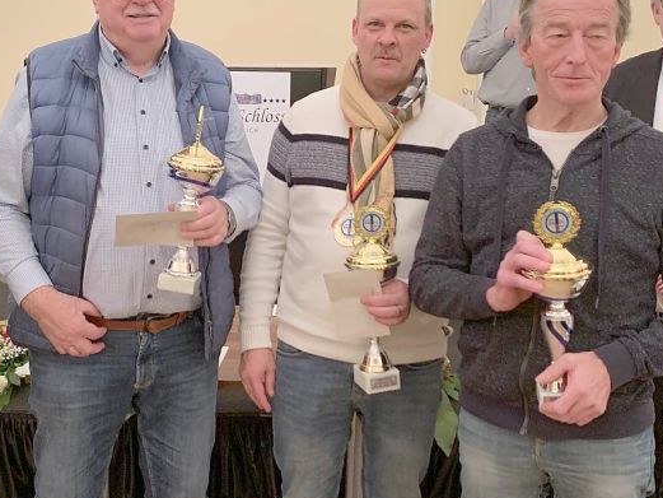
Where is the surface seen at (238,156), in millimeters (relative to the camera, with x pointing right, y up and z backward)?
(-207, 206, -1929)

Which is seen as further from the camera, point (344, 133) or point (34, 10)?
point (34, 10)

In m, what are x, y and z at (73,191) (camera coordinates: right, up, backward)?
(-0.53, 0.12, -1.74)

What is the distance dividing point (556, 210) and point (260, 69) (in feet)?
10.9

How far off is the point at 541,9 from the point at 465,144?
0.86 feet

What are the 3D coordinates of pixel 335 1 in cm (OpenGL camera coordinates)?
(2, 155, -547)

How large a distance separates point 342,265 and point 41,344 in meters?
0.65

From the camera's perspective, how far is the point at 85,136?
174 cm

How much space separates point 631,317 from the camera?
1521 millimetres

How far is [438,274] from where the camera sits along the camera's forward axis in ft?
5.17

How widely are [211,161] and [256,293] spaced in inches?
14.3

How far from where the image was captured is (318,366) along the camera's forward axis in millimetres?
1860

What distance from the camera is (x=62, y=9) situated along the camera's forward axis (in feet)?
17.1

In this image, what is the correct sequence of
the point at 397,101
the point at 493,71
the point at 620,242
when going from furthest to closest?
the point at 493,71 → the point at 397,101 → the point at 620,242

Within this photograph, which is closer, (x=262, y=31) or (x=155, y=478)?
(x=155, y=478)

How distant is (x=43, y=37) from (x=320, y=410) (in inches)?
163

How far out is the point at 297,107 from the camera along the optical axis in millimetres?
1914

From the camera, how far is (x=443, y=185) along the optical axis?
1616 millimetres

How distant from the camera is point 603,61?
1.51 metres

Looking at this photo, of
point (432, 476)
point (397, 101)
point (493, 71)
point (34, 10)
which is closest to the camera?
point (397, 101)

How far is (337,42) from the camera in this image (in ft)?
18.1

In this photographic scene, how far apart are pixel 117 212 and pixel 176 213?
0.19 metres

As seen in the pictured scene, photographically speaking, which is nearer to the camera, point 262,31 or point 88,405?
point 88,405
